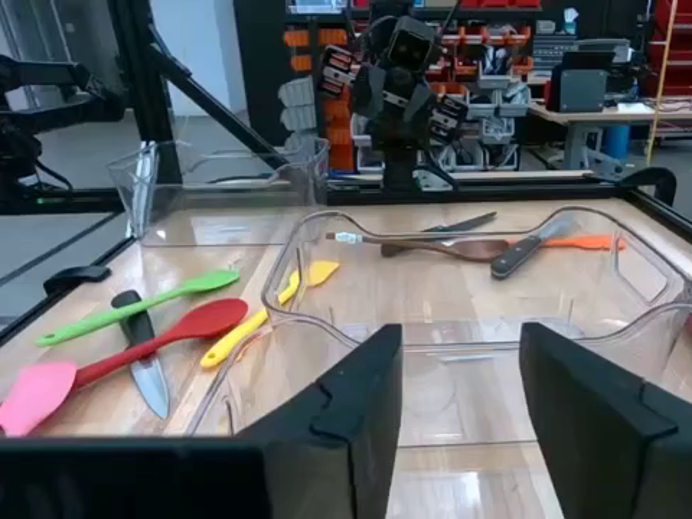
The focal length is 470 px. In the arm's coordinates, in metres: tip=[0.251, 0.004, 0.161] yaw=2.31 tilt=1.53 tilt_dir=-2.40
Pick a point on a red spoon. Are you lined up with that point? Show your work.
Red spoon: at (215, 317)
Where the gripper would land if it went straight down: below the picture
Error right in the picture ≈ -0.196 m
Error up in the picture ≈ 0.273 m
Picture right, in the arm's axes = (cos(yaw), sin(yaw)) = (cos(2.31), sin(2.31)) = (-0.674, 0.739)
Picture up, in the arm's axes = (-sin(yaw), cos(yaw)) = (-0.739, -0.674)
Move = error right * picture right + error up * picture up = -0.196 * (-0.674, 0.739) + 0.273 * (-0.739, -0.674) = (-0.070, -0.329) m
New position = tip + move = (0.251, 0.004) + (-0.070, -0.329) = (0.181, -0.325) m
Distance to move = sqrt((-0.070)^2 + (-0.329)^2) = 0.336 m
Lined up (within 0.02 m)? 0.336 >= 0.02, so no
